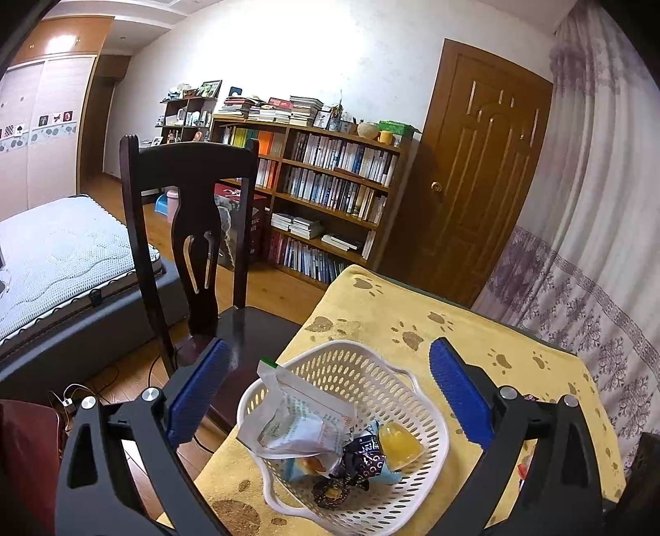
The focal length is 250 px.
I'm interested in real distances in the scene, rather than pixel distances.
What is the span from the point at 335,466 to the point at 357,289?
0.350 m

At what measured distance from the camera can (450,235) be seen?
5.306ft

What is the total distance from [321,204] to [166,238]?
1.420m

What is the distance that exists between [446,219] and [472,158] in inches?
18.70

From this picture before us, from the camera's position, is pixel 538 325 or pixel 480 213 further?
pixel 480 213

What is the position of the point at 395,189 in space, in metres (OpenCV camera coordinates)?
(0.451, -0.535, 1.580)

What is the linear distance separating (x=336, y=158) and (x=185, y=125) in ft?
5.691

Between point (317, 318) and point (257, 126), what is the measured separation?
1.899 m

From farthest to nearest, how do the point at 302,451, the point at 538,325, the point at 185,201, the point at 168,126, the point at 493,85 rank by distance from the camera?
the point at 168,126 → the point at 493,85 → the point at 538,325 → the point at 185,201 → the point at 302,451

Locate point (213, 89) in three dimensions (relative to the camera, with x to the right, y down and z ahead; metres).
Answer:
(-1.148, -1.831, 1.893)

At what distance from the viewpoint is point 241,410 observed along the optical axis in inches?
5.88

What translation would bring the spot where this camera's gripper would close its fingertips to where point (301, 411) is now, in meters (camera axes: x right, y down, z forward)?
(-0.019, 0.072, 0.041)

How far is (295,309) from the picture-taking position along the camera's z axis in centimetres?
161.0

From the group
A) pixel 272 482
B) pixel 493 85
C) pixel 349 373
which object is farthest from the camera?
pixel 493 85

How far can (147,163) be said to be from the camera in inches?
14.57

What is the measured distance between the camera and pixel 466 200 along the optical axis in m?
1.494

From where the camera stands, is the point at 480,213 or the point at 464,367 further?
the point at 480,213

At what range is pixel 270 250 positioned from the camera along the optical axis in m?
1.984

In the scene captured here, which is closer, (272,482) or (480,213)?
(272,482)

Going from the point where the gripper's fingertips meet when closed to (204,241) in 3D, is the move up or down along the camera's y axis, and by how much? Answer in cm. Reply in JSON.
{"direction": "up", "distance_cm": 11.0}

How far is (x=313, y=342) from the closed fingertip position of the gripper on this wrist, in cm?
21.1

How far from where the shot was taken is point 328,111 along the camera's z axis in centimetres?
148.4

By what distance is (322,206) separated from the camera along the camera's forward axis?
67.75 inches

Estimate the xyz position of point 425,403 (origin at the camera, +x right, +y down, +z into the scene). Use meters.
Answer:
(0.098, 0.134, 0.217)

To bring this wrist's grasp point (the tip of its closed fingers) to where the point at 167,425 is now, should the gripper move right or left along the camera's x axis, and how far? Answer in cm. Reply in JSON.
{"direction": "left", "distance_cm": 4.8}

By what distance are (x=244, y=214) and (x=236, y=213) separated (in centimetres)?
99.2

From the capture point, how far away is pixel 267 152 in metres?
1.774
